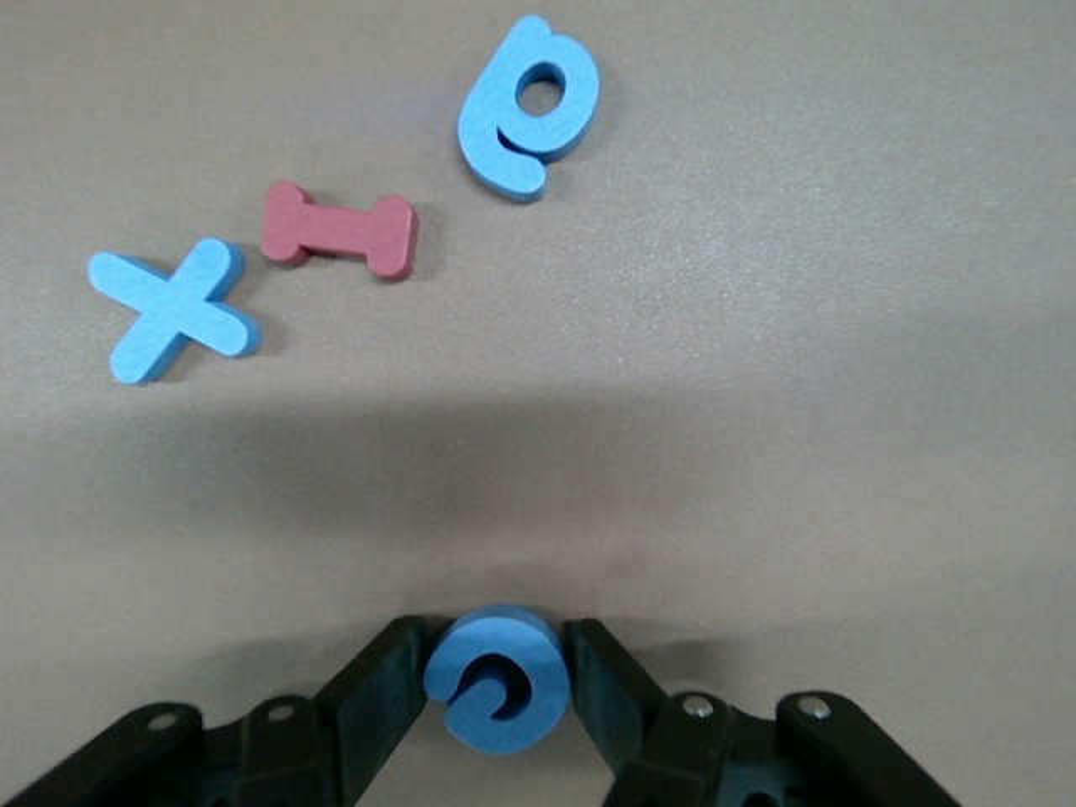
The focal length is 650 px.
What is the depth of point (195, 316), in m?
0.139
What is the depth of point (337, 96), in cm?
14.2
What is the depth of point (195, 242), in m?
0.146
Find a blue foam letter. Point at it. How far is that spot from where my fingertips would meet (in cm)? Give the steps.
Where the fingertips would meet: pixel (498, 643), depth ≈ 16.4 cm
Blue foam letter: pixel (506, 142), depth ≈ 13.8 cm
Forward = object depth - fingertip depth = 13.8 - 16.4 = -2.6 cm
Right of the fingertips ≈ 0.3 cm
Down from the fingertips ≈ -11.6 cm
Straight-line distance = sqrt(forward^2 + right^2 + down^2) = sqrt((-2.6)^2 + 0.3^2 + (-11.6)^2) = 11.9 cm
